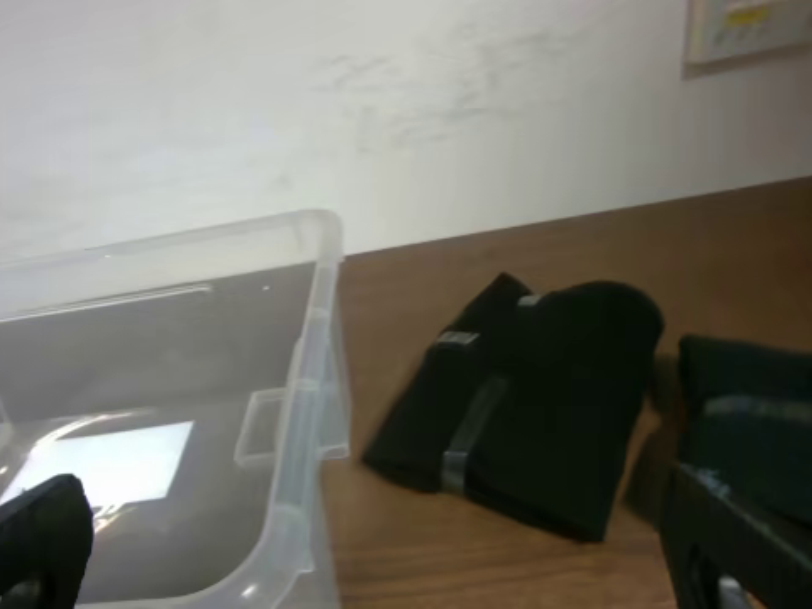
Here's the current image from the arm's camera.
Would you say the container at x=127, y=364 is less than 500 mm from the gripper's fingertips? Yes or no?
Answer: Yes.
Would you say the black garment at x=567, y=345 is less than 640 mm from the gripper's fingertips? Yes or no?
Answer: Yes.
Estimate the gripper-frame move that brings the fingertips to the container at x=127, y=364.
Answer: Left 170 mm, down 142 mm, forward 283 mm.
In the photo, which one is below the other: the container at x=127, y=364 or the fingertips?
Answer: The fingertips.
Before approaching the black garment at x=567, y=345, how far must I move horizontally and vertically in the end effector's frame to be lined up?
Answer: Right 130 mm, down 90 mm.
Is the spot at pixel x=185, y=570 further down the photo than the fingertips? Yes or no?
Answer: Yes.
